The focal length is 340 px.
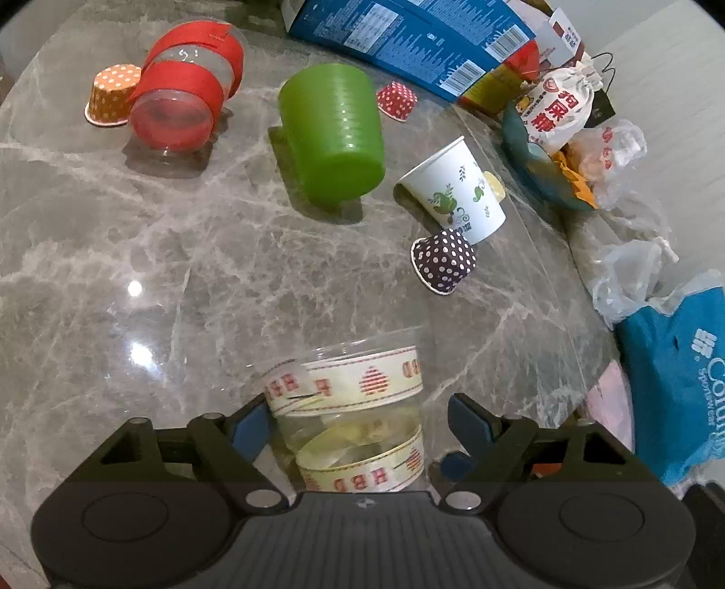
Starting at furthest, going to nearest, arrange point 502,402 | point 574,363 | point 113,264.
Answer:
point 574,363, point 502,402, point 113,264

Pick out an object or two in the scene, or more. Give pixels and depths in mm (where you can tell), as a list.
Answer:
- grey marble table (135, 249): 141 mm
- clear cup (351, 408)

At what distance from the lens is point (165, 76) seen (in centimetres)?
11.9

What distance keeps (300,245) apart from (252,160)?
0.07 metres

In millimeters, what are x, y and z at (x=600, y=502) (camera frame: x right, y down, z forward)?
(47, 36, 48)

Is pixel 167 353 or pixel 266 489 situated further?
pixel 167 353

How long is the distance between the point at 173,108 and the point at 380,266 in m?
0.17

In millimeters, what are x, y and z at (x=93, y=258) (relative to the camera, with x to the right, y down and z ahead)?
(-133, -31, 126)

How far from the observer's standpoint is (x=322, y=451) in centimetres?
11.5

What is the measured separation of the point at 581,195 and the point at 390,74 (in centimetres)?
34.1

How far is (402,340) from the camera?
0.707ft

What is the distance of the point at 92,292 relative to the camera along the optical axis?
0.12 m

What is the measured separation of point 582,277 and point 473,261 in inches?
14.81

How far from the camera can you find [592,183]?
17.42 inches

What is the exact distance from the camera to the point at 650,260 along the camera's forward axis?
468 millimetres

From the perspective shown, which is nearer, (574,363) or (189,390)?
(189,390)

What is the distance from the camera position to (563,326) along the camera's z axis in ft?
1.23

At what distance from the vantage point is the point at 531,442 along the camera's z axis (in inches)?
3.21
